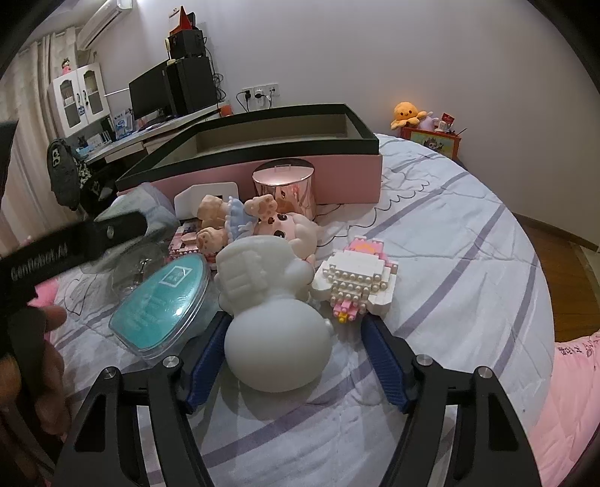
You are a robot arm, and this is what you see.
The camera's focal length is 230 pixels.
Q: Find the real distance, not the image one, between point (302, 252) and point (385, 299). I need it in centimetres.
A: Approx. 5.5 centimetres.
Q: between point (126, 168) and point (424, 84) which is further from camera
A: Point (126, 168).
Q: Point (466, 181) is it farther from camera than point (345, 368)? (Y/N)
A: Y.
